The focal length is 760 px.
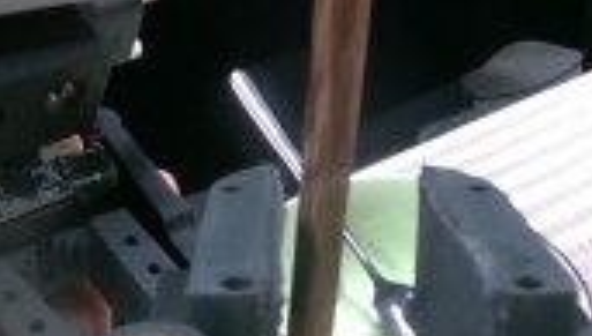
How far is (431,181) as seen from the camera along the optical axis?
0.359 feet

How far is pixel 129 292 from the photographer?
17.7cm

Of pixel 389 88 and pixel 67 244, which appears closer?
pixel 67 244

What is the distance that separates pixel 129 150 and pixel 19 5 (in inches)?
2.01

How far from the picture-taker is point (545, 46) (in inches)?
69.09

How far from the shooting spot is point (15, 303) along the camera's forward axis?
6.01 inches

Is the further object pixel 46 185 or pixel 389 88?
pixel 389 88

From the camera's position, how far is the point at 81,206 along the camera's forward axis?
18.1cm

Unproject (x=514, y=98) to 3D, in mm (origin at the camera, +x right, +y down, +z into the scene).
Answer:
(490, -156, 1707)

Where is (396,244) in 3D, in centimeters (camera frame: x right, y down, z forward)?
(5.1, 3.9, 38.8)

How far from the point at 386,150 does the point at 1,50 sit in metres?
1.579

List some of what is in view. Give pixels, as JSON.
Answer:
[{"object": "wooden stick", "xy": [344, 29]}]

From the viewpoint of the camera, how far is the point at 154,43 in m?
1.321

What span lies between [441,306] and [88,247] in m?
0.113

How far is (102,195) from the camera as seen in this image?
185mm

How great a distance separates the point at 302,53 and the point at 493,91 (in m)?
0.510

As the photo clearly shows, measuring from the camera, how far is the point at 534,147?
1.701 ft

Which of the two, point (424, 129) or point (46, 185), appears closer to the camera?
point (46, 185)
